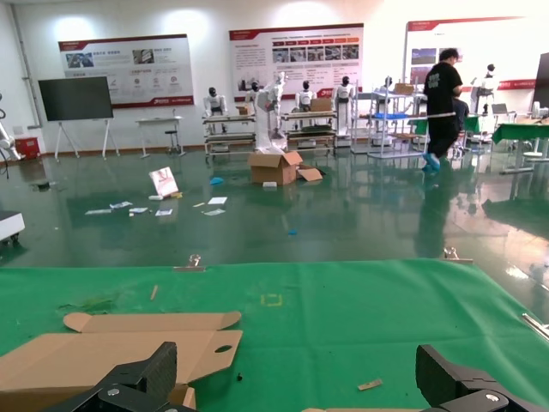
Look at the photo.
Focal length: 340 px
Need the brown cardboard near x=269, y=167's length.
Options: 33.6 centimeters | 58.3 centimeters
58.3 centimeters
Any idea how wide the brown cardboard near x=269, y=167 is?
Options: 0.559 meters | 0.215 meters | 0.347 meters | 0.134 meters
0.347 meters
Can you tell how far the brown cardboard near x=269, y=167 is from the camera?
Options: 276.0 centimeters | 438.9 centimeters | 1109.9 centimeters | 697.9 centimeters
438.9 centimeters
